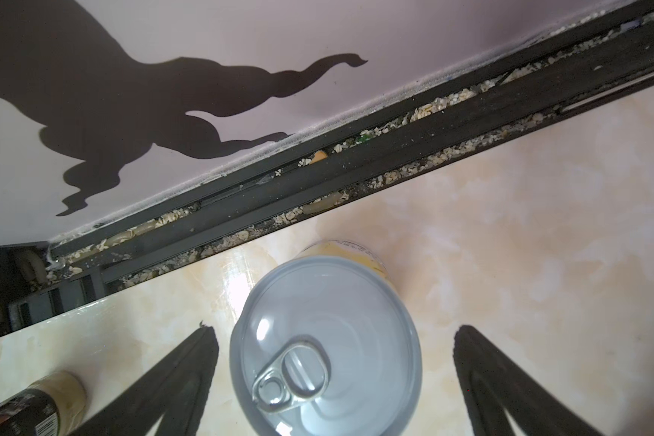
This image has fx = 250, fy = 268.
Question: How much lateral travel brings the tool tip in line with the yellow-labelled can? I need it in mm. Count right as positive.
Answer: -2

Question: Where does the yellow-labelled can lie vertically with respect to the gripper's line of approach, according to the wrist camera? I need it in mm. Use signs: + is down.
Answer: +6

